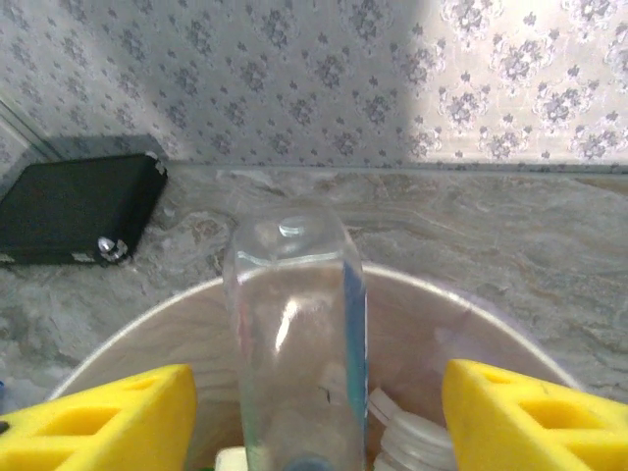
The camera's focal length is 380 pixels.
**Question:** Tell me the distance from the viewpoint to pixel x=124, y=331. Report lengths in cm. Return JSON.
**Answer:** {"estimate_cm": 18.6}

**Question:** the depth at pixel x=225, y=456 (cm)? Return JSON.
**Answer:** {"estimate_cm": 20.7}

**Question:** how far between pixel x=214, y=137 and pixel x=92, y=325
Report lengths in cm. Return JSON.
**Answer:** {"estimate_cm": 36.3}

**Question:** Depth estimate for pixel x=214, y=137, please. Report lengths in cm. Return JSON.
**Answer:** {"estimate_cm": 68.2}

**Question:** Roughly how far is pixel x=508, y=235 from pixel x=225, y=456 in the actual scene (cm)? Return JSON.
**Answer:** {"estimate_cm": 43.5}

